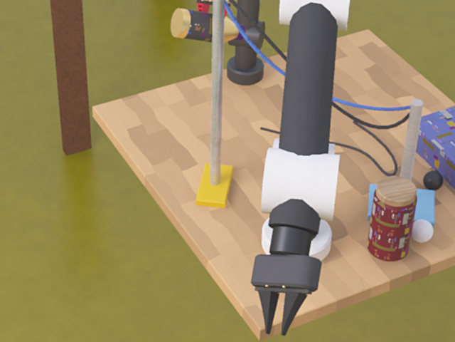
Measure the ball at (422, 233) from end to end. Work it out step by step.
Physical size ≈ 4.1 cm
Opposite edges: (422, 219), (422, 241)
Size in the image = 241 − 219 = 22 px
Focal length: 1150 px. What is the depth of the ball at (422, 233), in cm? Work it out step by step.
Distance = focal length × physical size / size in the image = 1150 × 4.1 / 22 = 214.3 cm
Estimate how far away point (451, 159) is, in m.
2.27
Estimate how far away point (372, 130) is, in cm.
243.6
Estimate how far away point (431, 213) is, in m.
2.21
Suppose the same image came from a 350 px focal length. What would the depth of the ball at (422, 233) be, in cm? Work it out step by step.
Distance = focal length × physical size / size in the image = 350 × 4.1 / 22 = 65.2 cm
